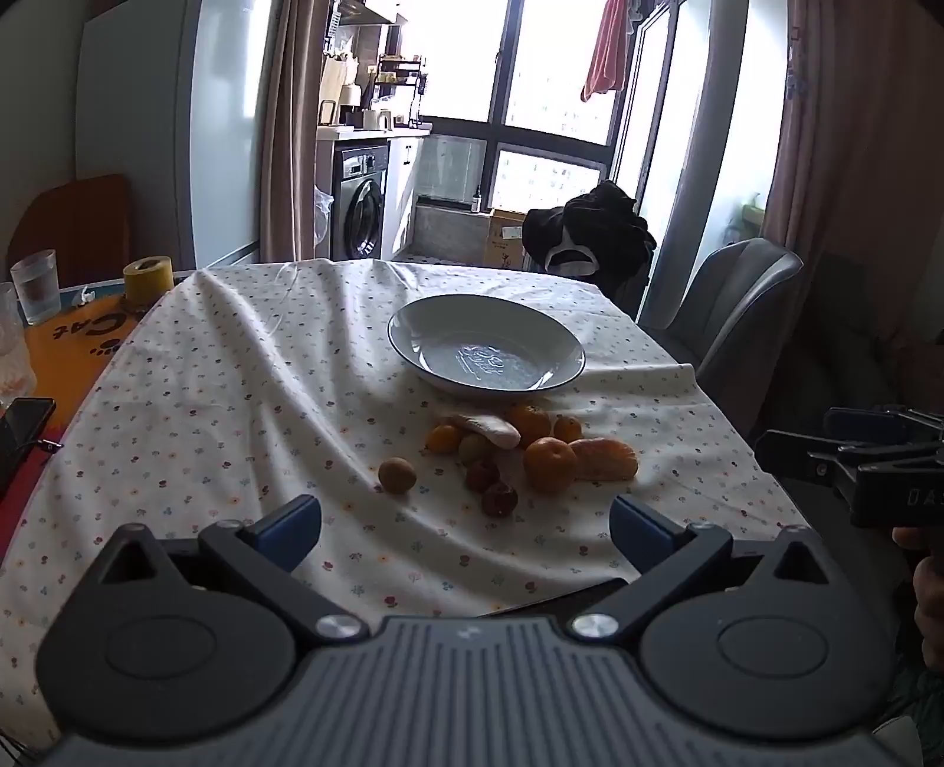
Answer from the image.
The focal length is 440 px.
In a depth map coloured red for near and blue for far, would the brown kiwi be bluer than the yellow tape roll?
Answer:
no
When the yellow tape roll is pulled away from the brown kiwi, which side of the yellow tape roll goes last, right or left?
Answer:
right
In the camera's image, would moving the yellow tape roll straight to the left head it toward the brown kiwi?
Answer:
no
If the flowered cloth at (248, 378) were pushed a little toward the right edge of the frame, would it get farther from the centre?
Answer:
no
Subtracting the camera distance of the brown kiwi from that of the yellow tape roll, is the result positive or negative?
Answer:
positive
